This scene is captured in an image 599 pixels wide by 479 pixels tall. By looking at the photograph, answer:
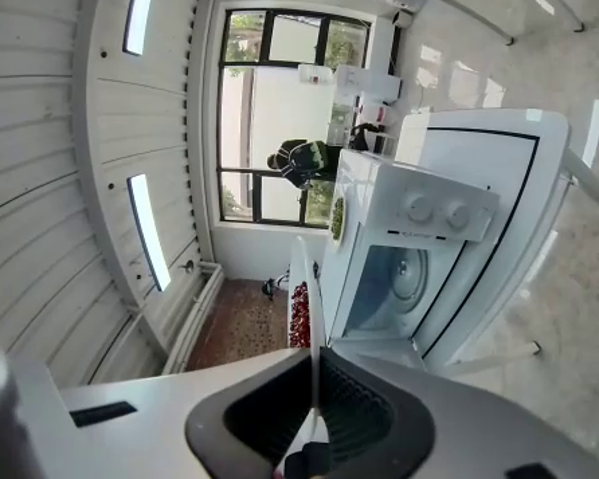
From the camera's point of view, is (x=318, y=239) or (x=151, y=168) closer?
(x=151, y=168)

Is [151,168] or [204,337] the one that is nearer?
[151,168]

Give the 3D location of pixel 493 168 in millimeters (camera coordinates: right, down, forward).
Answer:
(367, -145, 282)

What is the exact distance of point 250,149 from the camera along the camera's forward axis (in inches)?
126.27

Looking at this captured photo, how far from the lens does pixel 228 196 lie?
359.1cm

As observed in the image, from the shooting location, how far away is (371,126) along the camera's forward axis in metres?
2.30

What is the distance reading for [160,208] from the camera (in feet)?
7.89

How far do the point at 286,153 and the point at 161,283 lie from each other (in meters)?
1.98

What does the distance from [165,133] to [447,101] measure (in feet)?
10.16

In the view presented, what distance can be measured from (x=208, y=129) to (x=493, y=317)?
357.1cm

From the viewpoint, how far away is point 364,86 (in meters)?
2.15

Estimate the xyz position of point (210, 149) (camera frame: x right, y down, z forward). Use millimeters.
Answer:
(-1406, -1406, 2972)

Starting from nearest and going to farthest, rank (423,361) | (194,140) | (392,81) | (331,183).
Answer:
1. (423,361)
2. (392,81)
3. (194,140)
4. (331,183)

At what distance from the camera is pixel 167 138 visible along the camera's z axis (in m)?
2.30

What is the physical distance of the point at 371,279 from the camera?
2.196 ft

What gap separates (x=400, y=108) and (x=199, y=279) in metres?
4.21

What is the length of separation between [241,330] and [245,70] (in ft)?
13.09

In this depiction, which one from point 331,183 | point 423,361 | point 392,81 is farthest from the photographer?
point 331,183

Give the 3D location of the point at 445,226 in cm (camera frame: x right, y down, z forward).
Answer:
(23.6, -2.5, 28.3)

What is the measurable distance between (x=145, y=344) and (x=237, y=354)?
3.981 feet

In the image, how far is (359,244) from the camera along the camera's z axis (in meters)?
0.36

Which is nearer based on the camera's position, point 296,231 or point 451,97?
point 451,97

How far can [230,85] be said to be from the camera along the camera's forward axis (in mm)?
2718
